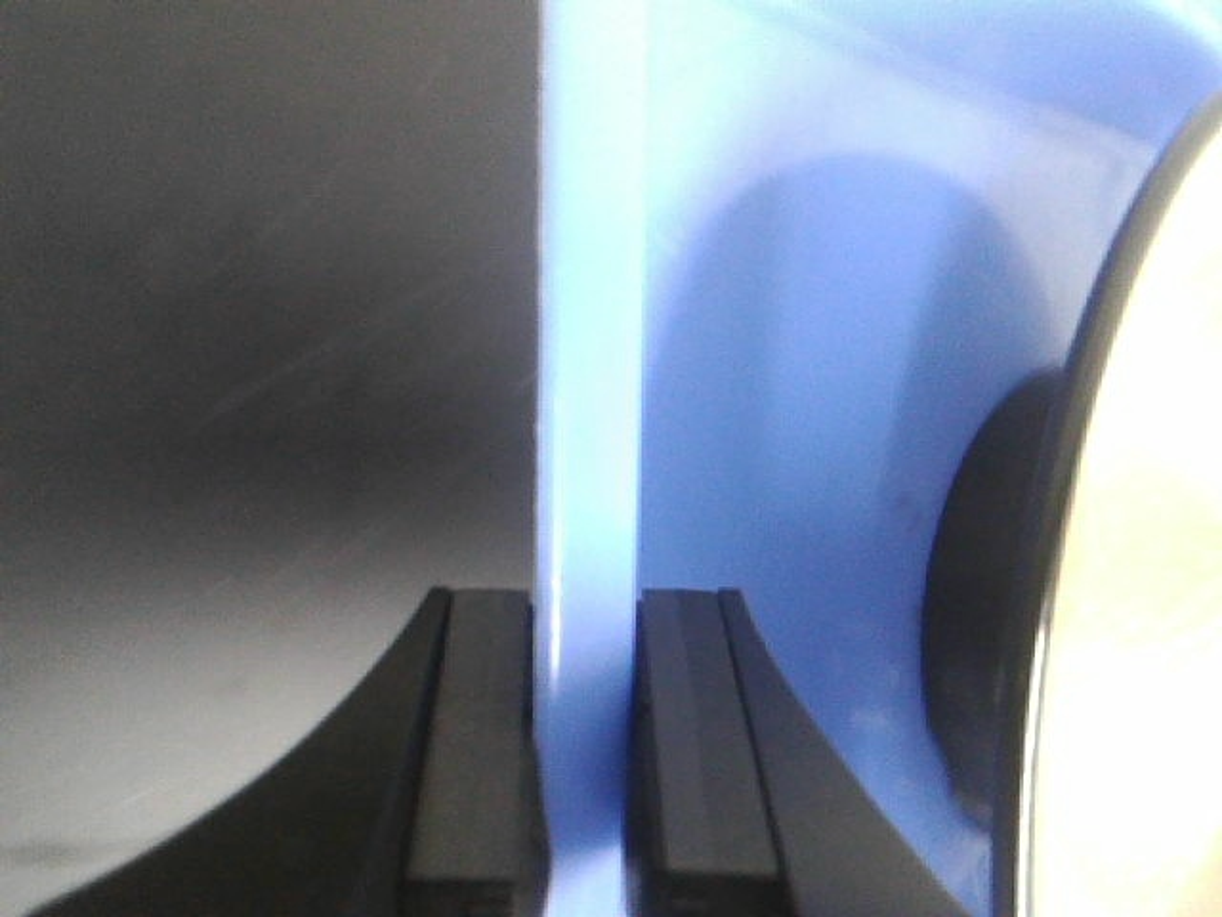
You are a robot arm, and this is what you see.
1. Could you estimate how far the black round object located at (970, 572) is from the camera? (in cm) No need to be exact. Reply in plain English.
Roughly 17 cm from the viewpoint.
